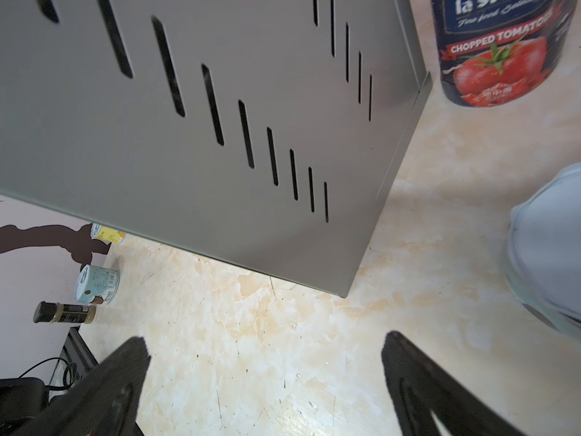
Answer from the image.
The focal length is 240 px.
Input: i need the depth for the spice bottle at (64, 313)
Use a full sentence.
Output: Looking through the camera, the spice bottle at (64, 313) is about 19.7 inches away.
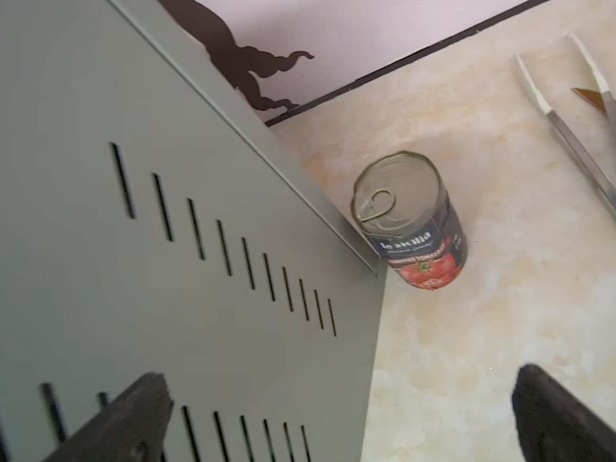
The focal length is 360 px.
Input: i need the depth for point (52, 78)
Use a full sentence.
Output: Looking through the camera, point (52, 78) is about 5.0 inches away.
